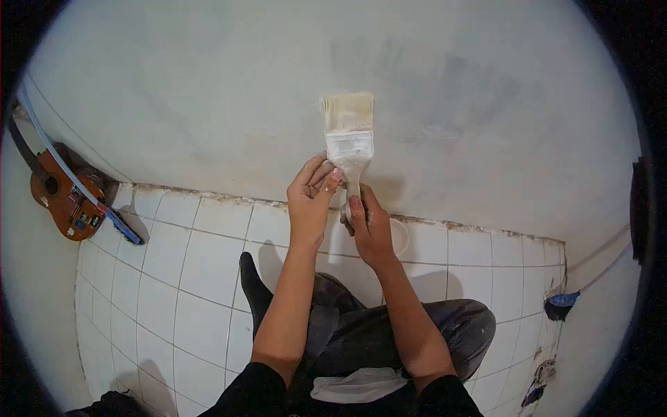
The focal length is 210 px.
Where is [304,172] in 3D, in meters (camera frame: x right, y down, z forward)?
(-0.024, -0.055, 0.301)

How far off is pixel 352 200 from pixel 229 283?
44.2cm

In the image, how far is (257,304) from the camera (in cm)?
40.3

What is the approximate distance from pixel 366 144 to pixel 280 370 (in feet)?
1.197

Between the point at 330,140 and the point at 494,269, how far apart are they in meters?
0.699

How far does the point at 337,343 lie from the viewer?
334mm

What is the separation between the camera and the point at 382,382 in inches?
11.80

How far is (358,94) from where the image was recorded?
0.767ft

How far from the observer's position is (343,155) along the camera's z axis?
0.281 meters

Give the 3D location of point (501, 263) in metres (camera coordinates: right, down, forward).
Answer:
(0.642, 0.189, 0.543)

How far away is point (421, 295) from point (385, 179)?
0.346 metres

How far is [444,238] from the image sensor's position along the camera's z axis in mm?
568

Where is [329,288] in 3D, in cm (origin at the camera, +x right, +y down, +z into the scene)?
(1.5, 16.1, 42.1)

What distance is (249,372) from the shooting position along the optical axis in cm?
25.7

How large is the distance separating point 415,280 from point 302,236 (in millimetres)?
393

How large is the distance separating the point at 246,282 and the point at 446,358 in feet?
1.372

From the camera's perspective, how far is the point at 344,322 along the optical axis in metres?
0.356

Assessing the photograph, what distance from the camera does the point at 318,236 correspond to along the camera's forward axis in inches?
12.27
